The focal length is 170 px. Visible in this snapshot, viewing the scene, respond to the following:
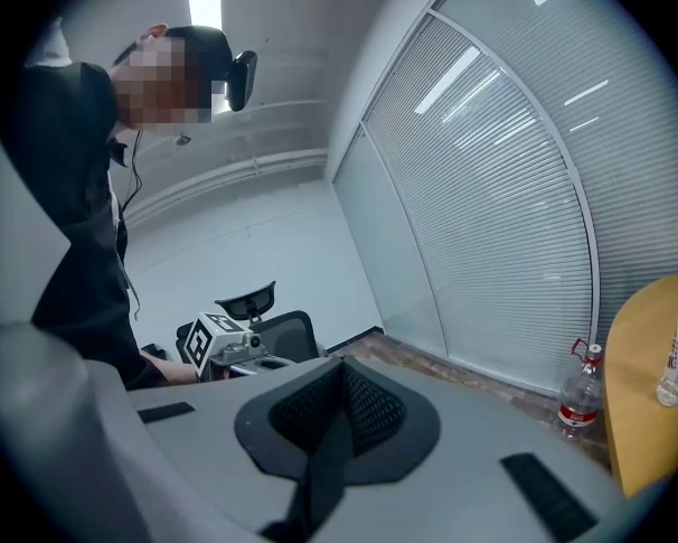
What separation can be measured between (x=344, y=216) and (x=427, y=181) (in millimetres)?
1674

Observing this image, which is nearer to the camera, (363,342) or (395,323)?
(395,323)

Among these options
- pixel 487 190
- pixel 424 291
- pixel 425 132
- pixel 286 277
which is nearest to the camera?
pixel 487 190

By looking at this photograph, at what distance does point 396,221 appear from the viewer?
147.2 centimetres

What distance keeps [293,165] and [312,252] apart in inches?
52.25

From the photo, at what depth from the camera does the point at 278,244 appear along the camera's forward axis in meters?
2.345

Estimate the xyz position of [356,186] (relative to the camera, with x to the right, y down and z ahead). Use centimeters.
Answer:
(20.2, -102.4, 190.2)

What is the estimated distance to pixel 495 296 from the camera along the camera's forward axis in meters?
0.803

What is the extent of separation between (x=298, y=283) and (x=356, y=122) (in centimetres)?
209.2

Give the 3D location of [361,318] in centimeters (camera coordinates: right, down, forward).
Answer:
(34.9, 72.1, 250.6)

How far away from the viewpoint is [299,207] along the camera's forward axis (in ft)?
8.095

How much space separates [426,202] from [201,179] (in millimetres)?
2638

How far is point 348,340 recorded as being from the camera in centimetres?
245.1

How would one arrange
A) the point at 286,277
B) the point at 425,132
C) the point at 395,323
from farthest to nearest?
the point at 286,277 > the point at 395,323 > the point at 425,132

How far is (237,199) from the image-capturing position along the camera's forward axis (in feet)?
7.425

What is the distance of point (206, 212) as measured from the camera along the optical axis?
6.968 feet

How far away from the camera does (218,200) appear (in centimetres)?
218.4

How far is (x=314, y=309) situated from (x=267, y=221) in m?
1.463

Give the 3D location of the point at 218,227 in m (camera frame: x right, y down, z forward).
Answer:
(-1.763, -0.644, 2.162)

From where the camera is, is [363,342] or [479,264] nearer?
[479,264]

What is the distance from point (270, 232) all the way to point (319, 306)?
1286mm

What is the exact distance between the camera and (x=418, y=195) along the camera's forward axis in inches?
44.87

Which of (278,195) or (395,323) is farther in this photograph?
(278,195)
